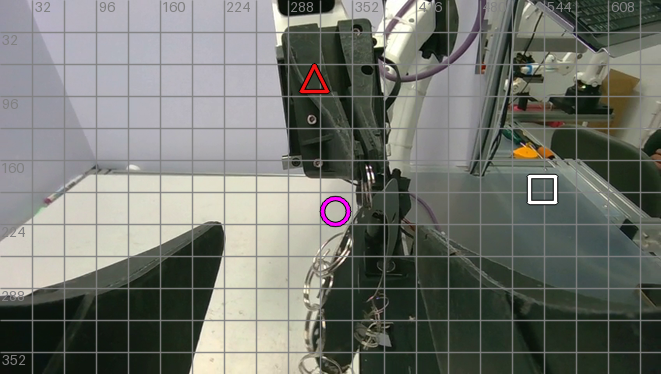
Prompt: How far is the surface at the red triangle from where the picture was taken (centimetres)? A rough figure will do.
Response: Maybe 21 cm.

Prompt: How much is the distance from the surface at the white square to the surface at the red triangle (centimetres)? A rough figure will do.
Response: It's about 77 cm.

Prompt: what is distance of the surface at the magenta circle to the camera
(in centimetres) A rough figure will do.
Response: I'd estimate 72 cm.

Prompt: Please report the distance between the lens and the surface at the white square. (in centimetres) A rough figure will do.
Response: Looks like 78 cm.

